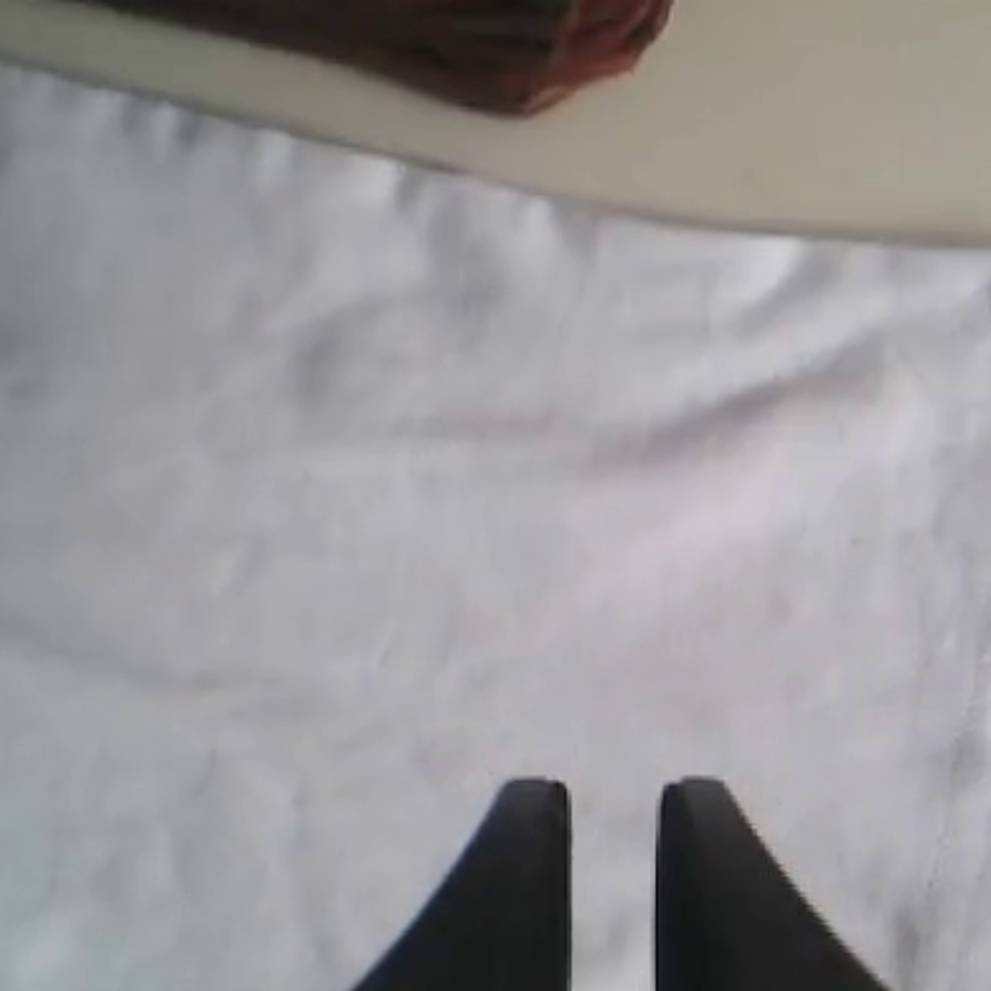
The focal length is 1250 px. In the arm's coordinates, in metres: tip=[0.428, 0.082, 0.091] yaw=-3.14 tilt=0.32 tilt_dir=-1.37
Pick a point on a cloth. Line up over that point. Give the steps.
Cloth: at (278, 494)
Spot straight below the gripper: (635, 675)
Offset right in the picture ≈ -0.066 m
Offset up in the picture ≈ 0.031 m
Picture right, in the arm's axes = (cos(yaw), sin(yaw)) = (cos(-3.14), sin(-3.14)) = (-1.000, -0.002)
Picture up, in the arm's axes = (-sin(yaw), cos(yaw)) = (0.002, -1.000)
Move = offset right * picture right + offset up * picture up = -0.066 * (-1.000, -0.002) + 0.031 * (0.002, -1.000) = (0.066, -0.031) m
Goal = tip + move = (0.428, 0.082) + (0.066, -0.031) = (0.494, 0.051) m
Length of the move = sqrt(0.066^2 + (-0.031)^2) = 0.073 m
Lined up before the move (within 0.02 m)? 0.073 >= 0.02, so no
